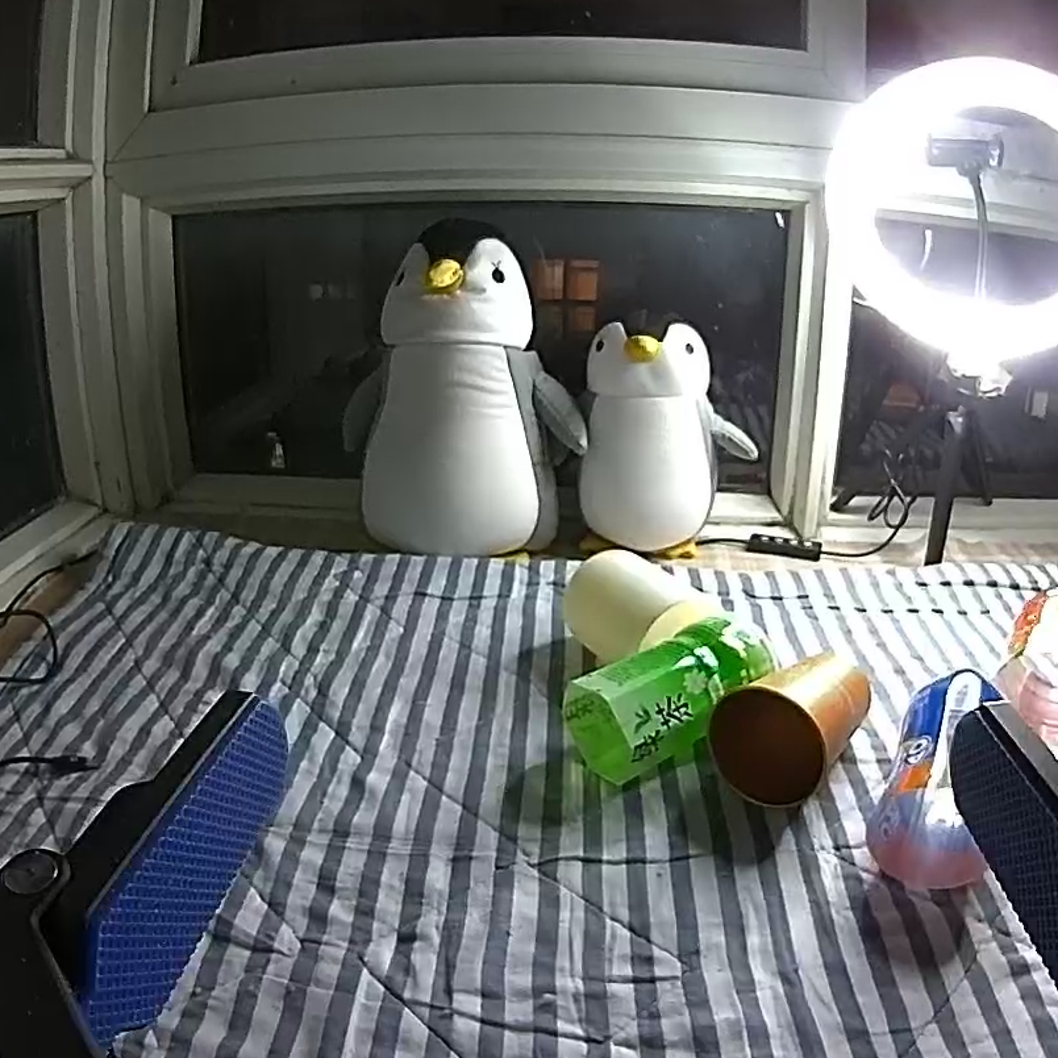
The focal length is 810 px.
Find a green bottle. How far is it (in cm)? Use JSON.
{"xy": [633, 712], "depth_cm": 42.0}
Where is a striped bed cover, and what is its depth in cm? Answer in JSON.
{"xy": [487, 998], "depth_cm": 28.8}
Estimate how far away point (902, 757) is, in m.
0.390
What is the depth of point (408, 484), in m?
0.687
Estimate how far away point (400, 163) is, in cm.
69.7
